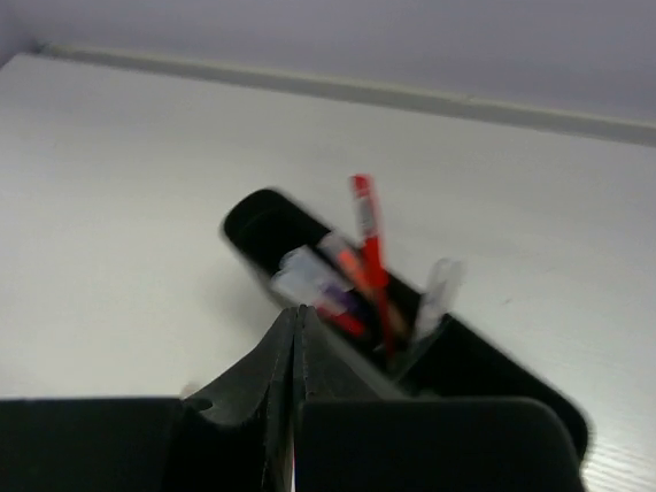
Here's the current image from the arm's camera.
Input: Now find how far pixel (21, 195) is from pixel (587, 108). (in cm)
Output: 59.0
Input: Does pixel (587, 108) appear deeper in the image than pixel (380, 443)?
Output: yep
Input: Ranking pixel (391, 408) and pixel (106, 114) by distance from the camera, which comes out farther?
Output: pixel (106, 114)
Input: For the log: distance between pixel (380, 443) and pixel (102, 166)? (in cm)
Output: 52.7
Input: How much distance separates the camera from pixel (102, 166)? (in cm)
Output: 48.6
Input: Range to pixel (21, 195)? (in cm)
Output: 47.9
